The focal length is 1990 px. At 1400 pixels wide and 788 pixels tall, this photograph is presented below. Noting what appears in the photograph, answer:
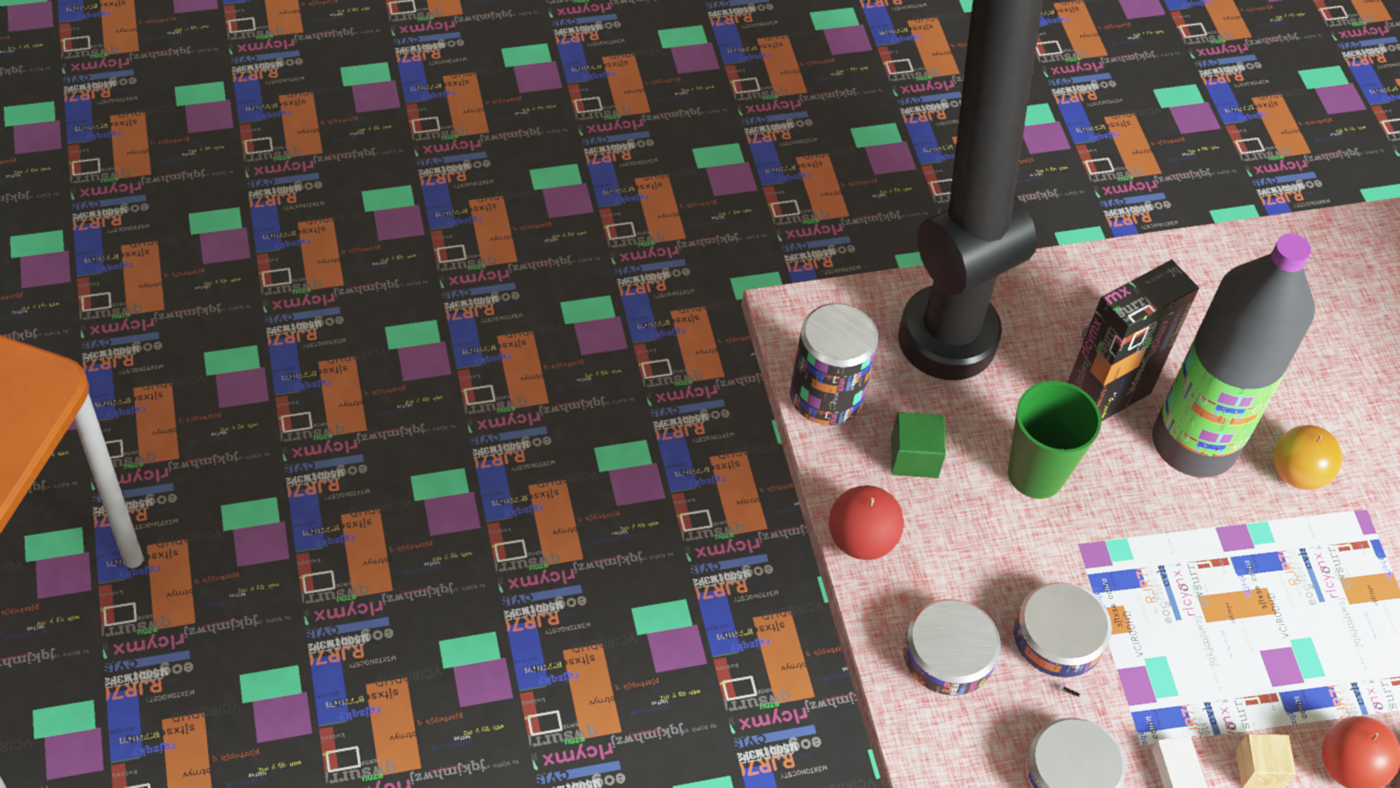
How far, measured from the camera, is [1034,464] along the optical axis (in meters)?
1.877

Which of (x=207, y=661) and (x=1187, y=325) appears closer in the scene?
(x=1187, y=325)

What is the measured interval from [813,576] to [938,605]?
3.658ft

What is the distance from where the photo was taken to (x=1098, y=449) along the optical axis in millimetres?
1971

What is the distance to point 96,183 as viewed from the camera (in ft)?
10.667

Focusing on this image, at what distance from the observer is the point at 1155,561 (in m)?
1.904

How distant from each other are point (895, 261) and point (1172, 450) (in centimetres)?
135.9

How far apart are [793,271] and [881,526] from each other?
1448 mm

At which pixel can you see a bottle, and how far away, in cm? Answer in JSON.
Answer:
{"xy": [1236, 361], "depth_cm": 180.5}

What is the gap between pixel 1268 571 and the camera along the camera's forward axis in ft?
6.253

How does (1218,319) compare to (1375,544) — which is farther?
(1375,544)

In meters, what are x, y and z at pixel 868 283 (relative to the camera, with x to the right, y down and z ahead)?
(0.175, -0.115, 2.068)

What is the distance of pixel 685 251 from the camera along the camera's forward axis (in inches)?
128.16

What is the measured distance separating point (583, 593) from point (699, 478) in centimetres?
26.4

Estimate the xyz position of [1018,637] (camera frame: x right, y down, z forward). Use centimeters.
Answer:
(29.2, 22.3, 182.9)

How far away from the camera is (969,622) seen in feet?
5.950

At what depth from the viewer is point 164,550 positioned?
9.461 feet

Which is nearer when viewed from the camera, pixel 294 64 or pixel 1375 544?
pixel 1375 544
